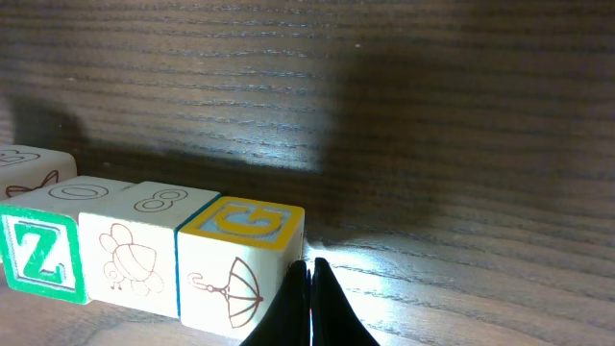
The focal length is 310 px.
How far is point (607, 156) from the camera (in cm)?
8.4
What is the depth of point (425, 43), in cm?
8.6
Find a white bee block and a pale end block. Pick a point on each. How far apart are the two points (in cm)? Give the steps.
White bee block: pixel (129, 227), depth ≈ 8.5 cm
Pale end block: pixel (39, 214), depth ≈ 8.9 cm
Gap across the image ≈ 2.8 cm
Depth gap = 8.9 − 8.5 = 0.4 cm
Straight-line distance = √(gap across the image² + depth gap²) = √(2.8² + 0.4²) = 2.8 cm
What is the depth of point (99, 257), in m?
0.089
